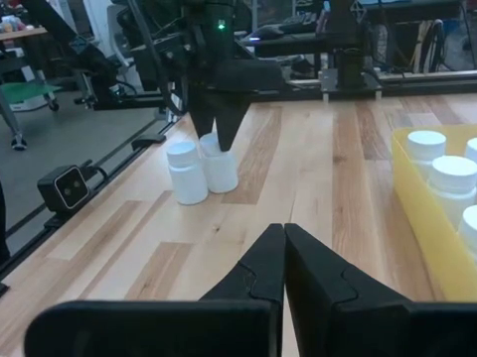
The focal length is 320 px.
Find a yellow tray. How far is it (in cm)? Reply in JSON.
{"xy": [455, 273], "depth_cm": 21.8}
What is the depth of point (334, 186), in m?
0.400
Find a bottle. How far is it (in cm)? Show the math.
Position in the image: (184, 159)
Endpoints: (180, 142), (193, 203)
Apparent size = sqrt((193 - 180)^2 + (203 - 142)^2) = 62 px
Real size ≈ 7.6 cm
Distance = focal length * real size / apparent size = 320 * 7.6 / 62 = 39.2 cm
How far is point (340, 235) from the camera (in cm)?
32.2
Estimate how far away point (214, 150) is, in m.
0.384
